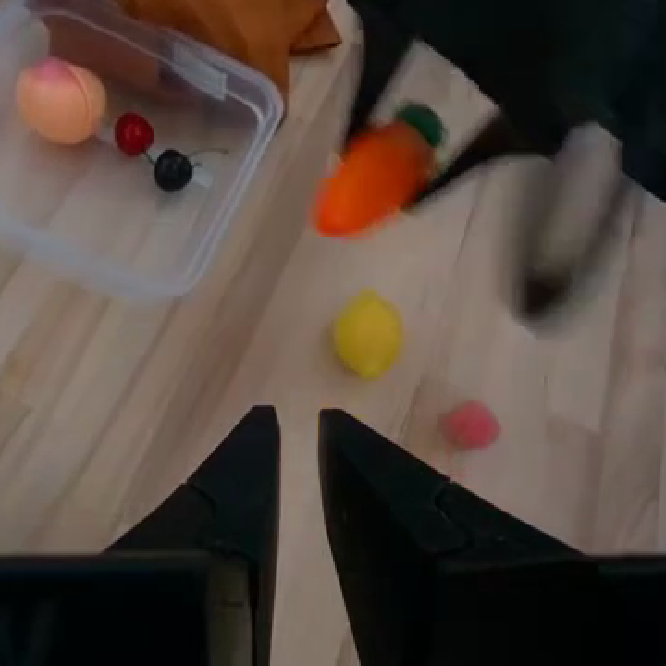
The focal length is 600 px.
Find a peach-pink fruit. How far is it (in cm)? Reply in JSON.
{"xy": [60, 100], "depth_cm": 34.7}
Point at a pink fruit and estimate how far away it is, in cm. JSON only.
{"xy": [474, 426], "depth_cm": 37.2}
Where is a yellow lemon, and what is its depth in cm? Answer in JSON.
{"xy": [367, 335], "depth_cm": 35.1}
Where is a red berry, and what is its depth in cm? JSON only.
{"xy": [134, 134], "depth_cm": 38.4}
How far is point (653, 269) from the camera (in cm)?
48.0
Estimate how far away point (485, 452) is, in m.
0.379
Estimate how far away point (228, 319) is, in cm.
37.0
